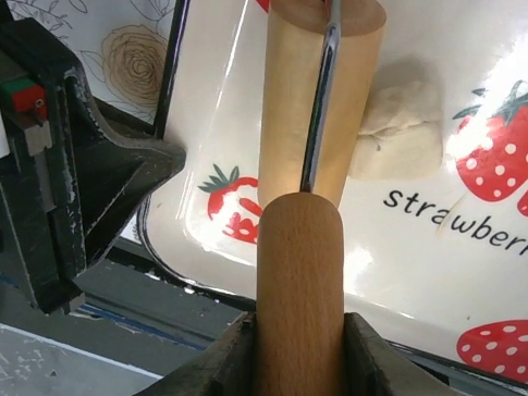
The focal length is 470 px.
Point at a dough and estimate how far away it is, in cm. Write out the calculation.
Pixel: (398, 143)
Edges: (393, 88), (396, 179)
Apparent span = sqrt((396 - 393)**2 + (179 - 88)**2) = 91 px
Actual span ~ 4.4 cm
Distance from the camera = focal length * actual span / apparent span = 470 * 4.4 / 91 = 22.7 cm
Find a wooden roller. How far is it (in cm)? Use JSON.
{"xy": [351, 73], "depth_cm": 16.3}
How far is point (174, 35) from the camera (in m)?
0.200
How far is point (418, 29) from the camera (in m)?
0.195
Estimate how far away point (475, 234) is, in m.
0.268
